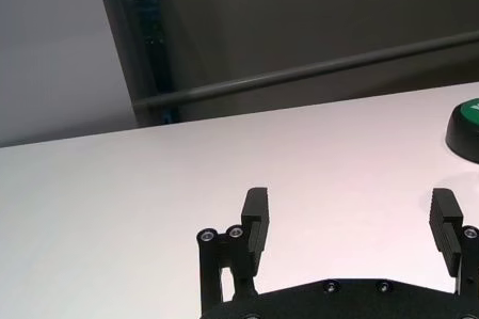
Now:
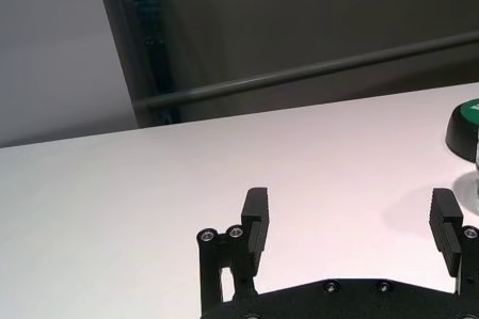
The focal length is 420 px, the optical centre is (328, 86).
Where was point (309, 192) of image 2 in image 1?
[340, 180]
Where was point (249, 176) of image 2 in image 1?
[279, 165]
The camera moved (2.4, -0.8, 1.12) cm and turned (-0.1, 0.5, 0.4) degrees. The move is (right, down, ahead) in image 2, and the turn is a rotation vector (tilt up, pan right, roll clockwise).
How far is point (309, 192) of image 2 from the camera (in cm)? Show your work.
Same point in image 1: (340, 180)
Lens distortion: small
With the camera's turn undone = (340, 180) rotated by (0.1, -0.5, -0.4) degrees = (337, 179)
Shift in x = 337 - 309 = 28 px
Pixels from centre = 337 - 328 = 9 px
Depth = (focal length * move right - pixels from centre * move ahead) / shift = (420 * 2.4 - 9 * 1.12) / 28 = (1008 - 10.08) / 28 = 997.92 / 28 = 35.6 cm
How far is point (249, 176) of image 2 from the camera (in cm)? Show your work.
Same point in image 1: (279, 165)
Lens distortion: small
With the camera's turn undone = (279, 165) rotated by (0.1, -0.5, -0.4) degrees = (276, 165)
Shift in x = 276 - 249 = 27 px
Pixels from centre = 276 - 328 = -52 px
Depth = (focal length * move right - pixels from centre * move ahead) / shift = (420 * 2.4 - (-52) * 1.12) / 27 = (1008 - (-58.24)) / 27 = 1066.24 / 27 = 39.5 cm
